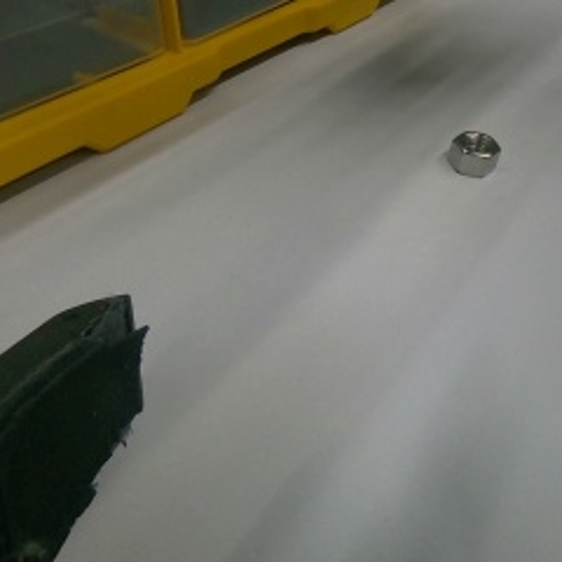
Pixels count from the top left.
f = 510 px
Edge to edge, the nut at pixel column 476, row 151 spans 2.2cm.
